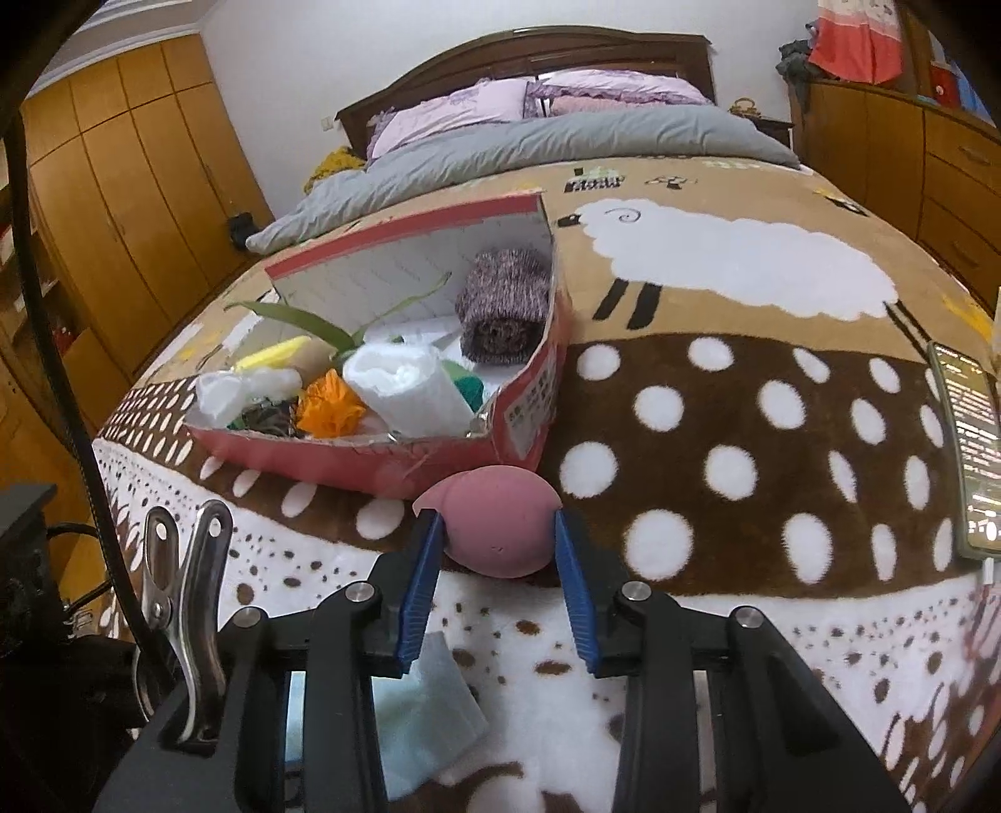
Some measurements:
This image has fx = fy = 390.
Find the true width of the pink egg-shaped sponge near (498, 512). Roughly is fine.
About 4 cm.
I'm trying to tell which is farther from the camera, the box near (349, 277) or the pink egg-shaped sponge near (498, 512).
The box is deeper.
Can you estimate how far the pink egg-shaped sponge near (498, 512) is from the box near (349, 277)? Roughly is fine.
Roughly 26 cm in a straight line.
